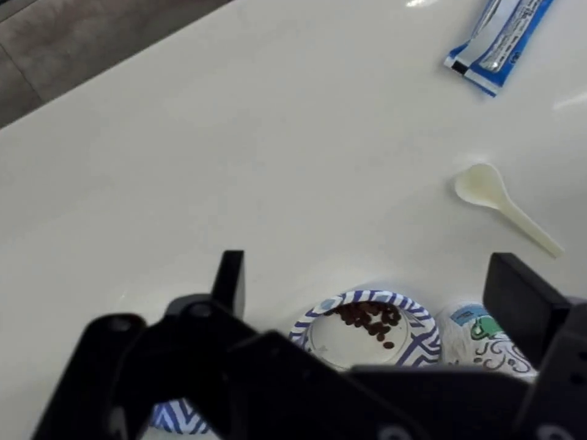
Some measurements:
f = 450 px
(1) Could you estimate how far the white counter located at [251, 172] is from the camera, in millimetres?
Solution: 378 mm
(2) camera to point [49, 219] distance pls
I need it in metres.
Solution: 0.384 m
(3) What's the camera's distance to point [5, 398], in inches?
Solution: 18.9 in
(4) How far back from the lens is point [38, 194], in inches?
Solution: 14.6 in
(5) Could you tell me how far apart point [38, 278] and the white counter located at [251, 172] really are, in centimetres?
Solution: 22.6 cm
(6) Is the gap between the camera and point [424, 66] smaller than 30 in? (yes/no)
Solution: Yes
